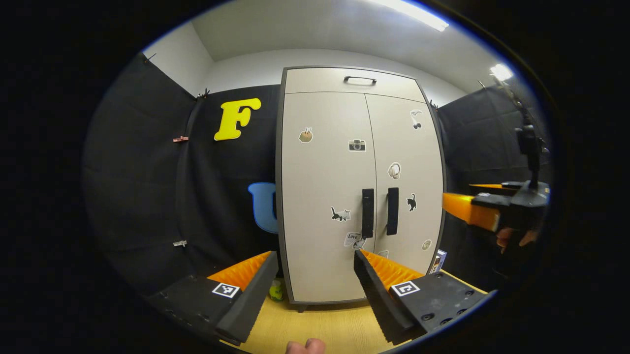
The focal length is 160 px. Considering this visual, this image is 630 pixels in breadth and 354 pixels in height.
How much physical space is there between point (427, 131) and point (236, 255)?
3.925ft

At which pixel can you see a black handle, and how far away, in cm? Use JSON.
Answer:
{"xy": [360, 80], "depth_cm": 43.2}

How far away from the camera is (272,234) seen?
2.650ft

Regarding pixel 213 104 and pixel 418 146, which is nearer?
pixel 418 146

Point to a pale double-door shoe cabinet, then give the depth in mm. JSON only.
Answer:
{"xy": [344, 162], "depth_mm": 413}

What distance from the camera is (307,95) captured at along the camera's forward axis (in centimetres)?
42.6

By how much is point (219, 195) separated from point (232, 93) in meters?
0.768

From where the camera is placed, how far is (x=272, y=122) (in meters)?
0.828

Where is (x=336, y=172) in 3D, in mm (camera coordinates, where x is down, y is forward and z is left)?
(-22, 412, -58)

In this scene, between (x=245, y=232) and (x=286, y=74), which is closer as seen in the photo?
(x=286, y=74)

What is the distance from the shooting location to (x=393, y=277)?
8.2cm

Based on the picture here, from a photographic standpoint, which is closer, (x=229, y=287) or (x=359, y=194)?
(x=229, y=287)

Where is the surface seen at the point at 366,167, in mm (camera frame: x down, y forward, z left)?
(-36, 413, -143)

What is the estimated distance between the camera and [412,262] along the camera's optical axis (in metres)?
0.398

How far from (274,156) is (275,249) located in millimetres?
598

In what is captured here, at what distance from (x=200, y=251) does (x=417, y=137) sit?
1292 millimetres

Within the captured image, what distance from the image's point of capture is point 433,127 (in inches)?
16.59

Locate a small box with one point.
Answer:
[439, 261]

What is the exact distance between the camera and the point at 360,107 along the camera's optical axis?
424 mm

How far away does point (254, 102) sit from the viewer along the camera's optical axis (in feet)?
2.700
